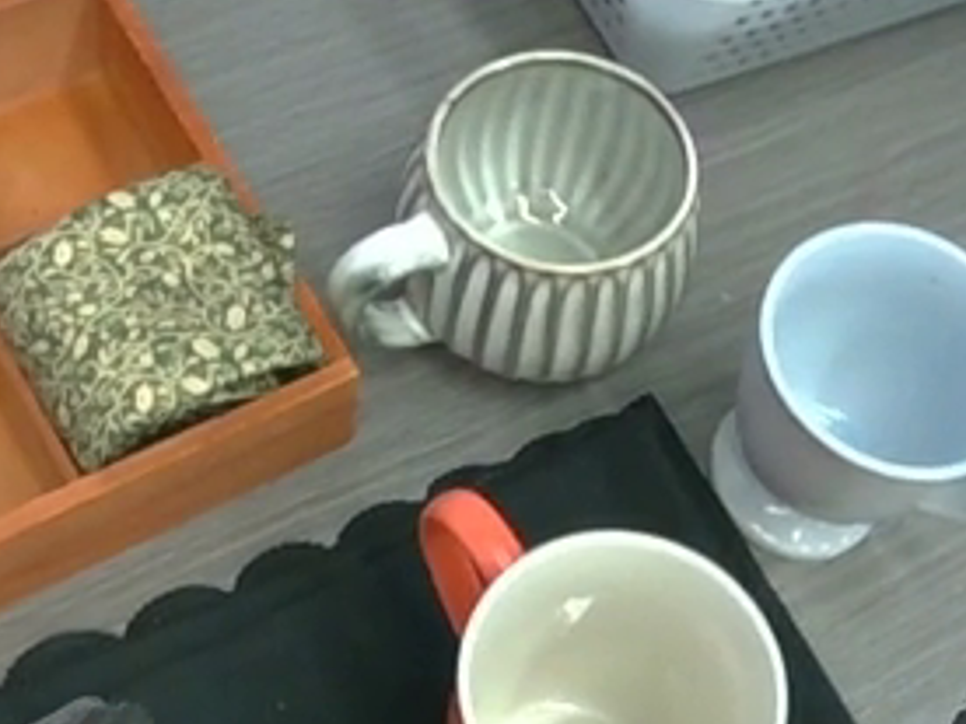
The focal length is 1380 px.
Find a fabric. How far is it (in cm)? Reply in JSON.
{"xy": [148, 316], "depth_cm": 38.4}
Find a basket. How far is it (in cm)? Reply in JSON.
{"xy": [687, 19], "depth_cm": 47.1}
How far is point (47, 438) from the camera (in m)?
0.39
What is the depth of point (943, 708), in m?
0.47
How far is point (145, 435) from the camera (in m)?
0.39
